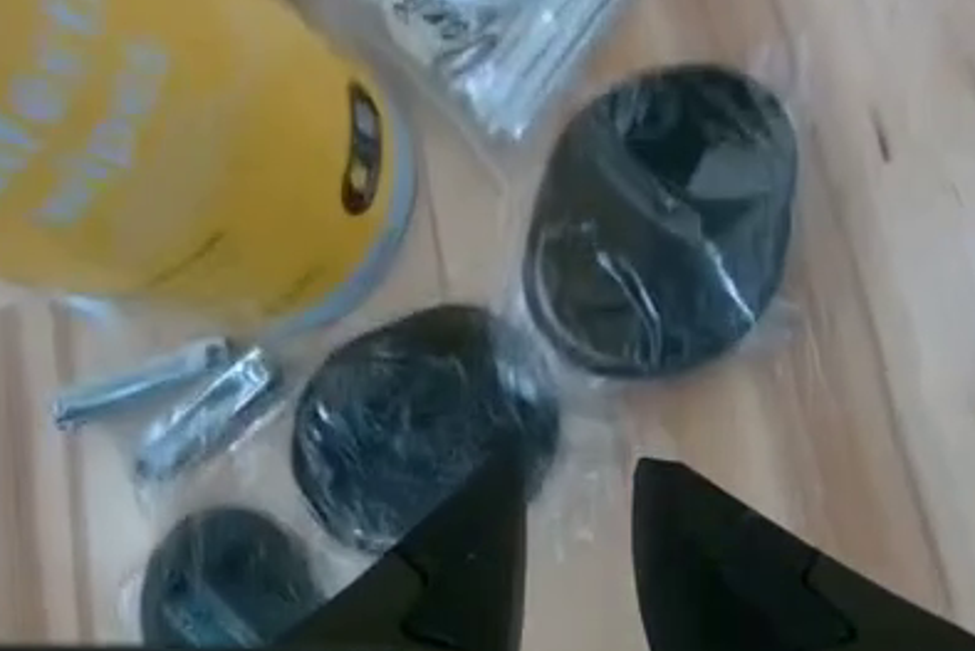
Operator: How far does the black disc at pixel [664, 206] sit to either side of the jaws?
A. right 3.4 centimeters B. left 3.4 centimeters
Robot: A.
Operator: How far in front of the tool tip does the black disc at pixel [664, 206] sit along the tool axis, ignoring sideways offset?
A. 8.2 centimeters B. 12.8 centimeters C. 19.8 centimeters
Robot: B.
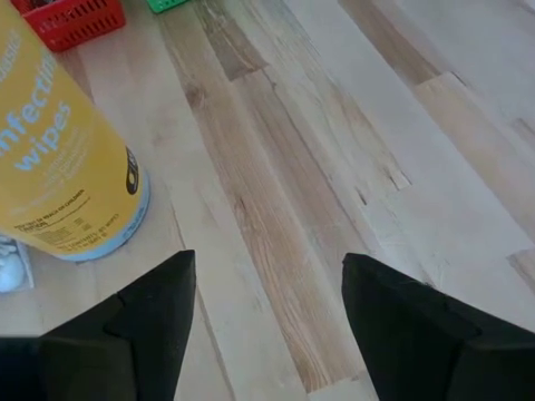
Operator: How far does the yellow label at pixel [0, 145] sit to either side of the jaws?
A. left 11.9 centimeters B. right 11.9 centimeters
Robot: A.
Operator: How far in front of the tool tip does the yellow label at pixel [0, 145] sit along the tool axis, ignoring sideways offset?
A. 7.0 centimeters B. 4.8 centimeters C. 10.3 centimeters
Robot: A.
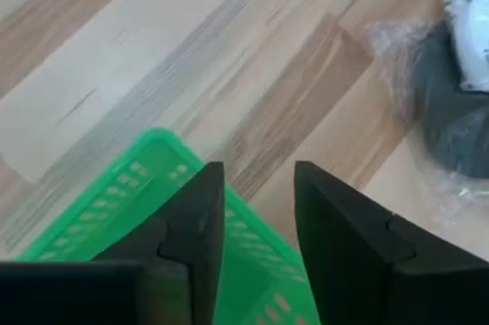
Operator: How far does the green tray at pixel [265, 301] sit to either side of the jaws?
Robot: Right 0.9 centimeters
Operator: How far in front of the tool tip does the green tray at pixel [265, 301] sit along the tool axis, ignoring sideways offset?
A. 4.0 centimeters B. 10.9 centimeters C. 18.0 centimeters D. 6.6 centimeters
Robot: D.
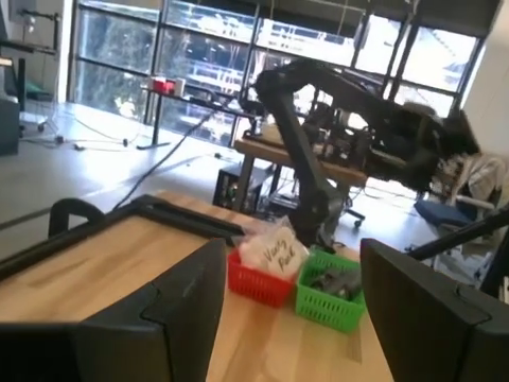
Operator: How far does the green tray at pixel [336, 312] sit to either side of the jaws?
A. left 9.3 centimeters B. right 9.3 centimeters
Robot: B.
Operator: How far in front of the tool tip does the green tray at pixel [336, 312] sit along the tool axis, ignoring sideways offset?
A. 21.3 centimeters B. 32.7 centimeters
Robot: B.
